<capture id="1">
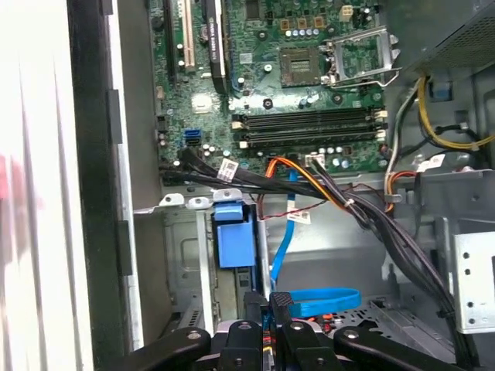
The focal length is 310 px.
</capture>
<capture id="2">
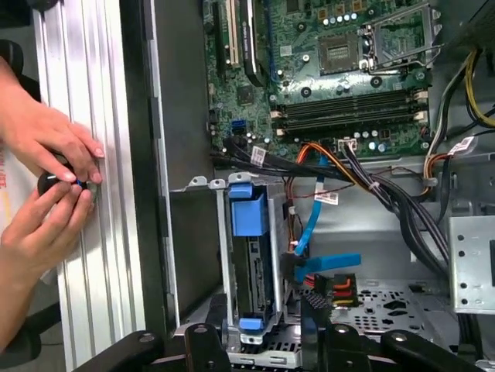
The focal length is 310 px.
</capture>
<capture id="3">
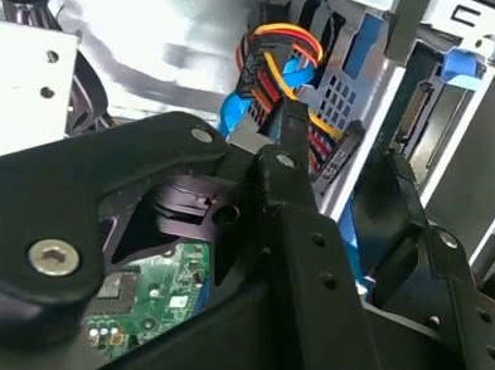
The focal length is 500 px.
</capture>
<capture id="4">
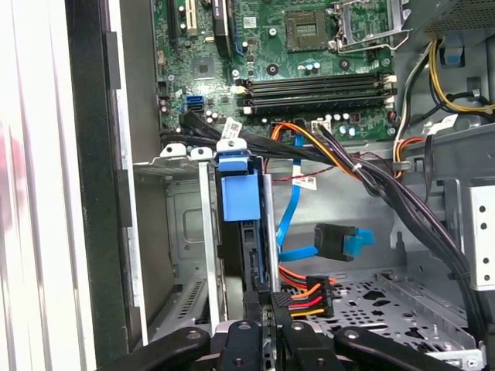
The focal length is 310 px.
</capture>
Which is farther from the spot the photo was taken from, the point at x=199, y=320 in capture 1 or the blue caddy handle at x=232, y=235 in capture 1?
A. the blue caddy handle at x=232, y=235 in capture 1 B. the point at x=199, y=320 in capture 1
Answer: B.
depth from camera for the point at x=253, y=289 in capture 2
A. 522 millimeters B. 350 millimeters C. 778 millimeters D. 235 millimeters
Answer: D.
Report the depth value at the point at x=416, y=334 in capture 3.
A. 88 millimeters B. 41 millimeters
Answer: A.
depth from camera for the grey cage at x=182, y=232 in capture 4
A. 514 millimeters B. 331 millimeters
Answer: B.
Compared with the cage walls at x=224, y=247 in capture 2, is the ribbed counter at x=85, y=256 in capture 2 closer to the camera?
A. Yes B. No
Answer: B.
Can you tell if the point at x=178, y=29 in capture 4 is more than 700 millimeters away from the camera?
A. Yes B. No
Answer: B.
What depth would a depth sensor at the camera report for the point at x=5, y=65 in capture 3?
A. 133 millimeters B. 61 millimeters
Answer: A.
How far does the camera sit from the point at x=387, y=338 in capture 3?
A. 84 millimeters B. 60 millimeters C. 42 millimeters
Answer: A.
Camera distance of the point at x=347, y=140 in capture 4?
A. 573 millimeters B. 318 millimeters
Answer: B.
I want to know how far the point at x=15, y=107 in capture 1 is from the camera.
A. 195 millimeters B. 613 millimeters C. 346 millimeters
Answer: C.
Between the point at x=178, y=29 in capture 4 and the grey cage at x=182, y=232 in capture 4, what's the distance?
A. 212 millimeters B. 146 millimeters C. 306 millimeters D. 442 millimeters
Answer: A.
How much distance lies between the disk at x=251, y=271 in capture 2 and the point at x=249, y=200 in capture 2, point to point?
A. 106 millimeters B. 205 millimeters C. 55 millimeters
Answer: C.
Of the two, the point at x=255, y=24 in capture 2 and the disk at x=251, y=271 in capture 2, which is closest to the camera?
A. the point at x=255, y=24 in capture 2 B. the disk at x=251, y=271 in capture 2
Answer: B.
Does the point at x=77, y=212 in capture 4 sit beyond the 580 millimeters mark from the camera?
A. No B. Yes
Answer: A.
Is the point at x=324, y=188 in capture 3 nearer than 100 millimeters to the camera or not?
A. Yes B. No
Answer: B.
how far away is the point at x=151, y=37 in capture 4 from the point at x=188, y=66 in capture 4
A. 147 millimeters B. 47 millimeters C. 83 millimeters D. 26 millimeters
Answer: B.
